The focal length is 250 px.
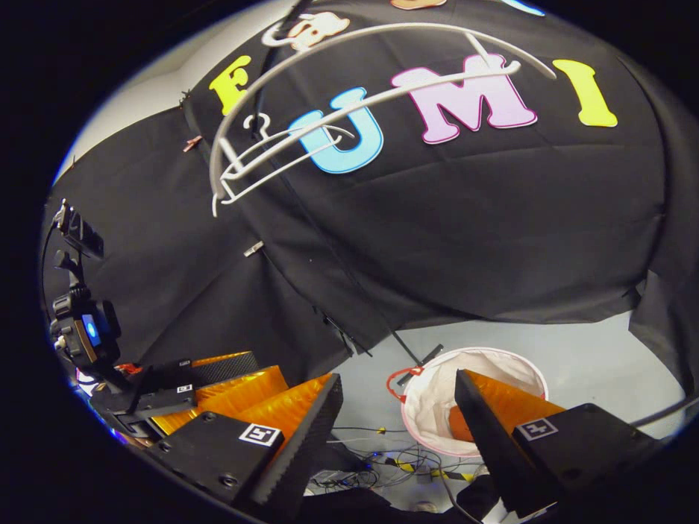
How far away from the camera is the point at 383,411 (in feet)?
3.348

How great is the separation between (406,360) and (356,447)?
2.198 feet

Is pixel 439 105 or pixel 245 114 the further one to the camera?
pixel 245 114

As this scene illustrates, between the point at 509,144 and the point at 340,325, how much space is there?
1.364 meters

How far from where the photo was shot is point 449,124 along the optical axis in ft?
1.717

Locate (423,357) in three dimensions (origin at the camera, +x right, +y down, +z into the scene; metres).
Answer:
(0.421, 0.649, 1.263)

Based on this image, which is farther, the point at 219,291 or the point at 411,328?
the point at 411,328

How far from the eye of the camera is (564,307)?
78.4 cm

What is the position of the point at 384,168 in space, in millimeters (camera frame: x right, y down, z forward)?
(104, -354, 727)

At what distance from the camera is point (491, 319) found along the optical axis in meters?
1.187

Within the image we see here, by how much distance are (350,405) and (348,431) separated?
0.208 metres

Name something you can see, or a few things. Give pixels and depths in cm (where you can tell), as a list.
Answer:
- hamper (436,402): 66.5 cm
- red loop handle (395,379)
- orange clothes (458,428)

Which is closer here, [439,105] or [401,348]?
[439,105]

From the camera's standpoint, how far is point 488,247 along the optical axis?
0.776m

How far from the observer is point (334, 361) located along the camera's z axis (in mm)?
1560

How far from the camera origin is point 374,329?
5.048 ft

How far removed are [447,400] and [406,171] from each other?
3.123 feet

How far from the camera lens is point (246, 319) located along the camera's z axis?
3.817 feet
